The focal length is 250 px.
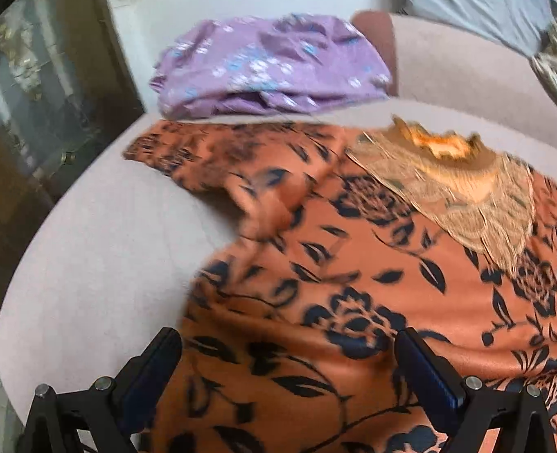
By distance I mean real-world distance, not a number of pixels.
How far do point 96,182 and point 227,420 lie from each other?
0.384 meters

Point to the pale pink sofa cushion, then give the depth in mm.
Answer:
[103,254], 199 mm

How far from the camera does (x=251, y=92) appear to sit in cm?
37.4

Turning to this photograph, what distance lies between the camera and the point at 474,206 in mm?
161

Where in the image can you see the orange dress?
(369, 303)

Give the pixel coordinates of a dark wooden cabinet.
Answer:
[42,98]

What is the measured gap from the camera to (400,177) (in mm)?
192

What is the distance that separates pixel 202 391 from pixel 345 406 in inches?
2.86

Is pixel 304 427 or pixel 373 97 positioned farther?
pixel 373 97

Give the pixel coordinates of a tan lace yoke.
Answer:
[451, 197]

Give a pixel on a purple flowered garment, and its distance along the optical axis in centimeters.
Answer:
(271,66), 34.8 centimeters

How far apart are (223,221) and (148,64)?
3.338 ft

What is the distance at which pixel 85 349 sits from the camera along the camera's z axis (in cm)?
13.2

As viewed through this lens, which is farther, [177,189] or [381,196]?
[177,189]

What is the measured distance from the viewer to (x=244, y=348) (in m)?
0.120

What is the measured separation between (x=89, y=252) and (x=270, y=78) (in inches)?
13.56

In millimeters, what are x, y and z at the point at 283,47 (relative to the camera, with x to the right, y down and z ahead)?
(6, -320, 366)

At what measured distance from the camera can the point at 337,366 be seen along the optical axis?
0.106m

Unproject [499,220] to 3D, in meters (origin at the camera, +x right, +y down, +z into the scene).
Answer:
(0.179, -0.012, 0.146)

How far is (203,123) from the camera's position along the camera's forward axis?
375 mm

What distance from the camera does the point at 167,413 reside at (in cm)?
9.8

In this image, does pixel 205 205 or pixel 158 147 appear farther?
pixel 158 147
